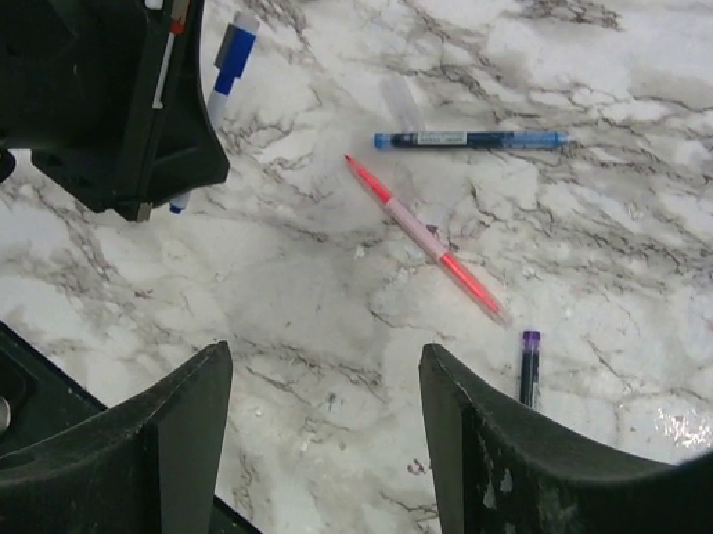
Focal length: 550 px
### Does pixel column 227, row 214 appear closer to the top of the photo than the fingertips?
Yes.

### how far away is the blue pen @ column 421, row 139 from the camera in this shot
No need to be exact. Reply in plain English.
The blue pen @ column 421, row 139 has a depth from the camera of 0.34 metres.

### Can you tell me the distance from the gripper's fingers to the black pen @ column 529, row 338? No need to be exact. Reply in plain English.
The Euclidean distance from the gripper fingertips to the black pen @ column 529, row 338 is 0.19 metres.

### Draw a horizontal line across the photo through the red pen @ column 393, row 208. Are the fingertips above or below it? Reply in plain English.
In the photo, the fingertips are below the red pen @ column 393, row 208.

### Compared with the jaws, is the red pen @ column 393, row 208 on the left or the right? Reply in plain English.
With the gripper as reference, the red pen @ column 393, row 208 sits to the right.

